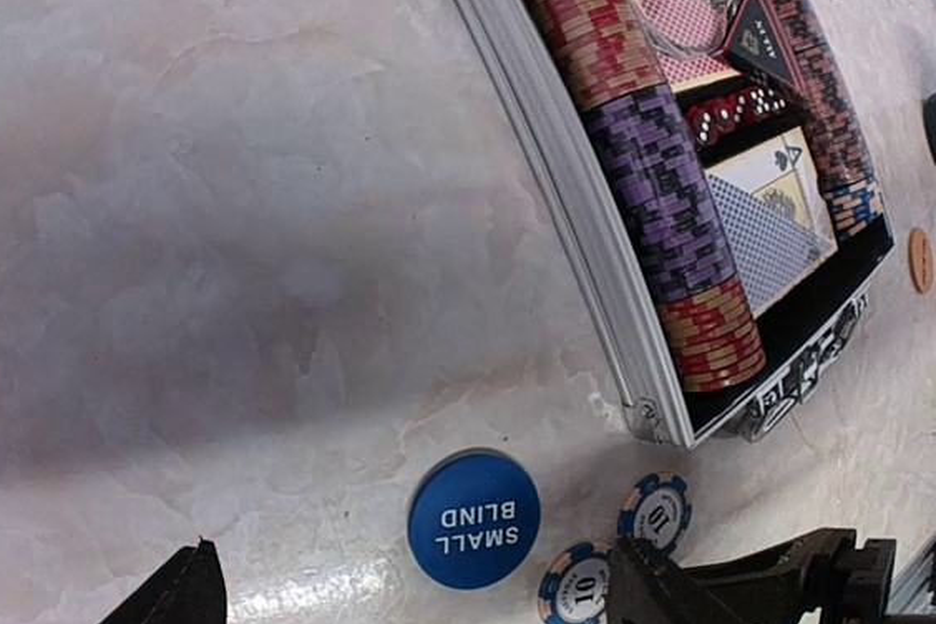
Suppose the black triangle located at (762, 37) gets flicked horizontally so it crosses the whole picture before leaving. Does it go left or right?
Left
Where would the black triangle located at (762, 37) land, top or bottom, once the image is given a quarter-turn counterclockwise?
Top
